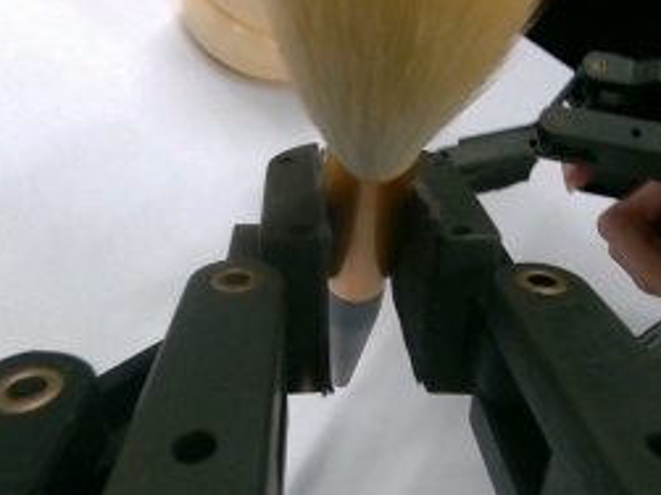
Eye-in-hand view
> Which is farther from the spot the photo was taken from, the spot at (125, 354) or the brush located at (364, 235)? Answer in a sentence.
Looking at the spot at (125, 354) and the brush located at (364, 235), the one further back is the spot at (125, 354).
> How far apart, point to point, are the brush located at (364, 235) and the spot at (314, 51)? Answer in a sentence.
The distance of the brush located at (364, 235) from the spot at (314, 51) is about 1.5 inches.
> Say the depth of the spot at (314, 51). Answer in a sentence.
The range from the camera to the spot at (314, 51) is 2.9 inches.
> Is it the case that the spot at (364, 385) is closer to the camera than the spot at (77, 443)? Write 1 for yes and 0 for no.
0
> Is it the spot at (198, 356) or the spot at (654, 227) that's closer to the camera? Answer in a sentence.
The nearer to the camera, of the spot at (198, 356) and the spot at (654, 227), is the spot at (198, 356).
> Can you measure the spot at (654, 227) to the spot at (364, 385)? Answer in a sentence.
Measured in 3D, the distance from the spot at (654, 227) to the spot at (364, 385) is 5.3 inches.
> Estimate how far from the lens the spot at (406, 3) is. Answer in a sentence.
The spot at (406, 3) appears at a camera distance of 2.6 inches.
